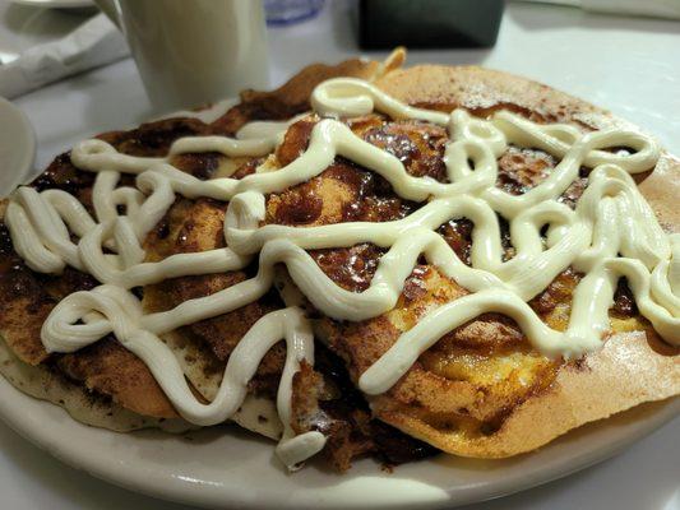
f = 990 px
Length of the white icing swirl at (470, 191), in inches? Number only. 9.8
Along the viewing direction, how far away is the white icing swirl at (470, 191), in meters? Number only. 0.397
